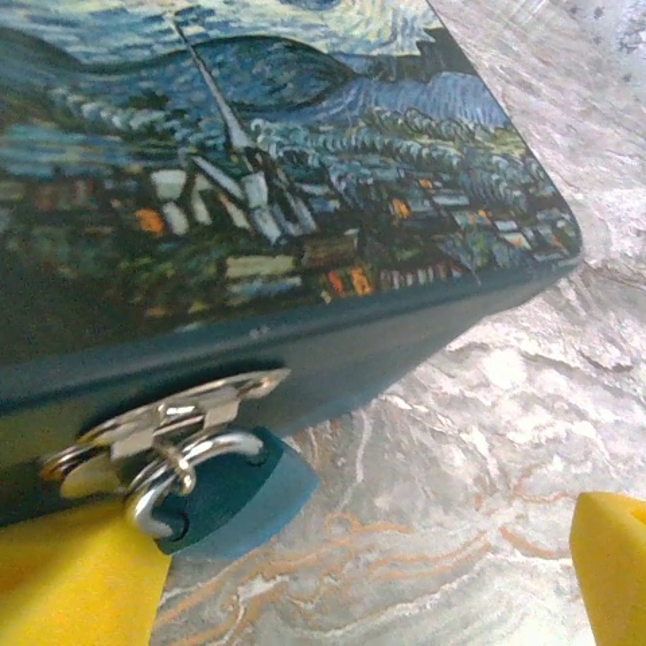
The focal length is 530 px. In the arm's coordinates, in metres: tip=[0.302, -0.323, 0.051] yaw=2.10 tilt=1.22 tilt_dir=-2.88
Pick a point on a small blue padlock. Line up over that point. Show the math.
Small blue padlock: at (225, 493)
Going straight down, the gripper lands at: (275, 560)
Offset right in the image ≈ -0.026 m
Offset up in the image ≈ 0.000 m
Image right, in the arm's axes = (cos(yaw), sin(yaw)) = (cos(2.10), sin(2.10)) = (-0.505, 0.863)
Image up, in the arm's axes = (-sin(yaw), cos(yaw)) = (-0.863, -0.505)
Move = offset right * image right + offset up * image up = -0.026 * (-0.505, 0.863) + 0.000 * (-0.863, -0.505) = (0.013, -0.022) m
Target = tip + move = (0.302, -0.323) + (0.013, -0.022) = (0.315, -0.345) m
Length of the move = sqrt(0.013^2 + (-0.022)^2) = 0.026 m
Already lined up (within 0.02 m)? 0.026 >= 0.02, so no
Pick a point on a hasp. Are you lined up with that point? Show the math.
Hasp: at (162, 417)
Going straight down, the gripper lands at: (275, 560)
Offset right in the image ≈ -0.042 m
Offset up in the image ≈ -0.001 m
Image right, in the arm's axes = (cos(yaw), sin(yaw)) = (cos(2.10), sin(2.10)) = (-0.505, 0.863)
Image up, in the arm's axes = (-sin(yaw), cos(yaw)) = (-0.863, -0.505)
Move = offset right * image right + offset up * image up = -0.042 * (-0.505, 0.863) + (-0.001) * (-0.863, -0.505) = (0.022, -0.036) m
Target = tip + move = (0.302, -0.323) + (0.022, -0.036) = (0.324, -0.359) m
Length of the move = sqrt(0.022^2 + (-0.036)^2) = 0.042 m
Lined up (within 0.02 m)? 0.042 >= 0.02, so no
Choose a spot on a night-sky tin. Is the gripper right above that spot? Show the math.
Night-sky tin: at (236, 202)
Going straight down, the gripper lands at: (275, 560)
Offset right in the image ≈ -0.043 m
Offset up in the image ≈ 0.021 m
Image right, in the arm's axes = (cos(yaw), sin(yaw)) = (cos(2.10), sin(2.10)) = (-0.505, 0.863)
Image up, in the arm's axes = (-sin(yaw), cos(yaw)) = (-0.863, -0.505)
Move = offset right * image right + offset up * image up = -0.043 * (-0.505, 0.863) + 0.021 * (-0.863, -0.505) = (0.004, -0.048) m
Target = tip + move = (0.302, -0.323) + (0.004, -0.048) = (0.306, -0.371) m
Length of the move = sqrt(0.004^2 + (-0.048)^2) = 0.048 m
Lined up (within 0.02 m)? 0.048 >= 0.02, so no
